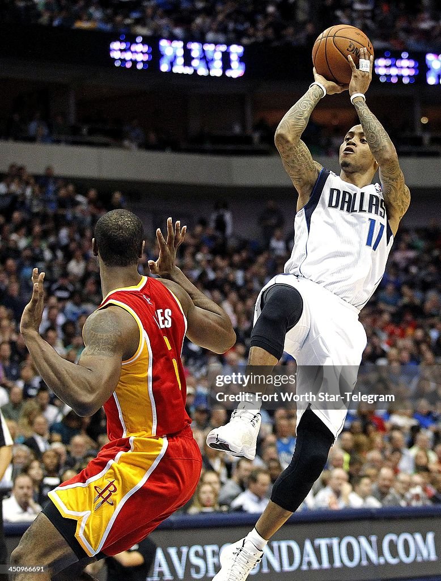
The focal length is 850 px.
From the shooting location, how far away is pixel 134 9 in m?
22.2

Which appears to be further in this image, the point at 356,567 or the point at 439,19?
the point at 439,19

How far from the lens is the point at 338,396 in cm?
544

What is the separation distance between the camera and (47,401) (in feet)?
33.3

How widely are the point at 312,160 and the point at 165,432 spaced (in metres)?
2.26

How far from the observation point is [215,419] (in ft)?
34.8

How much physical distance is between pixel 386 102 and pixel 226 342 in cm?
2416

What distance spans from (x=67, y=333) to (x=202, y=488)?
400 centimetres

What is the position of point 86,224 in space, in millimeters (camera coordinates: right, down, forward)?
(-2662, -1311, 16812)

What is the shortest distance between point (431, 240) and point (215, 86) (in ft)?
24.0

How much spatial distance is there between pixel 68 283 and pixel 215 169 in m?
9.70

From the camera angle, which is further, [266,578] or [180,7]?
[180,7]

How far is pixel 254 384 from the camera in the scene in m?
5.03

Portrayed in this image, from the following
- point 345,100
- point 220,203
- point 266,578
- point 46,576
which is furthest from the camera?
point 345,100

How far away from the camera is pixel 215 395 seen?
1152 centimetres

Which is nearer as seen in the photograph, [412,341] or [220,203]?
[412,341]

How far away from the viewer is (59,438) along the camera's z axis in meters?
9.40

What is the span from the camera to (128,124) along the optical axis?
24000mm

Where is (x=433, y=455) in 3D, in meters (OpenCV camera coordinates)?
(2.81, 2.18, 11.18)

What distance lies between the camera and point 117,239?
14.4ft

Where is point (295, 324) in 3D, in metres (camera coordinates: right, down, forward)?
(0.47, 0.21, 5.30)

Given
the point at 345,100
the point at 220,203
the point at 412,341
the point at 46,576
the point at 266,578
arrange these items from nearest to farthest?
the point at 46,576 → the point at 266,578 → the point at 412,341 → the point at 220,203 → the point at 345,100

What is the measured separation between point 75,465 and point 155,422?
187 inches
